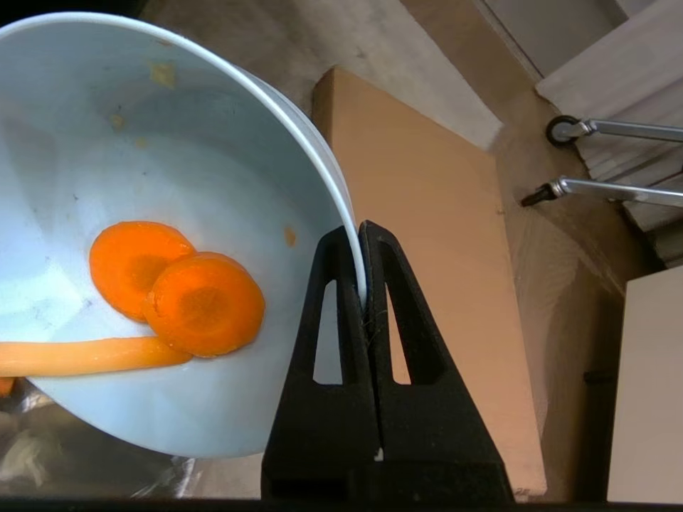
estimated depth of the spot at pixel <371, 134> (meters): 0.808
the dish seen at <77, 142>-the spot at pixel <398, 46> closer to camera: dish seen at <77, 142>
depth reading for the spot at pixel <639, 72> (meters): 1.357
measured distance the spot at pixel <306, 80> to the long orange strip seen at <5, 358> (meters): 0.819
